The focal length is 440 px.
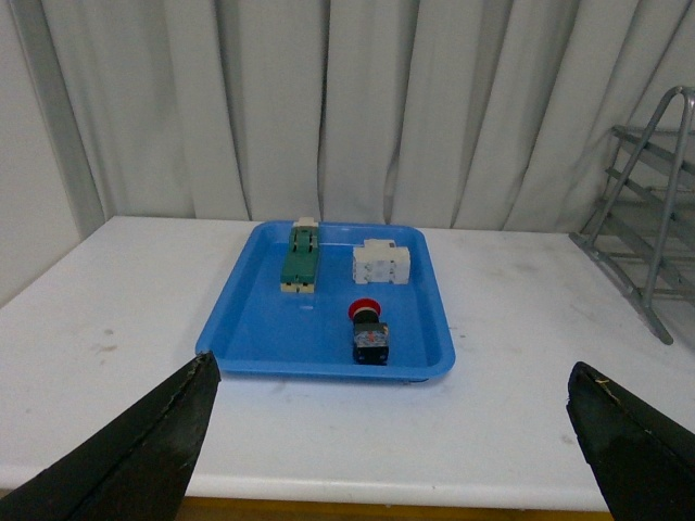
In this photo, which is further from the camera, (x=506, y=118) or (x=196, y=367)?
(x=506, y=118)

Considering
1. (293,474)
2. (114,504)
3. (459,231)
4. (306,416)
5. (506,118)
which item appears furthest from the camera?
(459,231)

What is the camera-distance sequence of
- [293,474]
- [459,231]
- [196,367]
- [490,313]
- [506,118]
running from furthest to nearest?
1. [459,231]
2. [506,118]
3. [490,313]
4. [293,474]
5. [196,367]

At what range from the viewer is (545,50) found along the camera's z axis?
57.5 centimetres

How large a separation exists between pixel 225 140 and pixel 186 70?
0.344ft

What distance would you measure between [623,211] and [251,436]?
0.62 meters

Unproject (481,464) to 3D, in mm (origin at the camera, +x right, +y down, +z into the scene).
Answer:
(115, 169, 368)

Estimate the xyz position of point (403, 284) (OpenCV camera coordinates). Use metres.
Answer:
(0.078, 0.025, 0.600)

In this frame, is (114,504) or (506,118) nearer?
(114,504)

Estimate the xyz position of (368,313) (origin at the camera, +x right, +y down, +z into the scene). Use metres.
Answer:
(0.024, 0.052, 0.487)

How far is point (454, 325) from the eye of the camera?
0.53 m

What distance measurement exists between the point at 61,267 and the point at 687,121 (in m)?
0.82

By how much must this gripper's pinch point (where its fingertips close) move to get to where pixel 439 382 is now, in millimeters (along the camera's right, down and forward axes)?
(86, 98, 346)

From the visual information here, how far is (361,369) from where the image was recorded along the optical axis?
1.360 ft

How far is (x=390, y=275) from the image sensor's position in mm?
598

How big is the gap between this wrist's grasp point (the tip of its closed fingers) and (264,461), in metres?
0.31

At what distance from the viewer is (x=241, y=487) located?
1.130ft

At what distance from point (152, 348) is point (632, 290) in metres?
0.62

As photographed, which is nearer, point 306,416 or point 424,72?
point 306,416

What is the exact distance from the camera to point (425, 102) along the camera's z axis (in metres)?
0.60

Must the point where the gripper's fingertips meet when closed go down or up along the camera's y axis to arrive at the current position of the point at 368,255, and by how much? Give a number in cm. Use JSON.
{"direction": "up", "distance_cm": 3.7}

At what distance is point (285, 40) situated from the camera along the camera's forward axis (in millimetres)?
560

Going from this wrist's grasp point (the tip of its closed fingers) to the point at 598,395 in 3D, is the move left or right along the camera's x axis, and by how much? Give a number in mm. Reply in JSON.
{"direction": "right", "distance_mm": 43}

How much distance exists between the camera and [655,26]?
0.55m

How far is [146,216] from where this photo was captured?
73.1 centimetres

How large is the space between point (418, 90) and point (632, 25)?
0.28 meters

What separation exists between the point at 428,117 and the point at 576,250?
0.33 meters
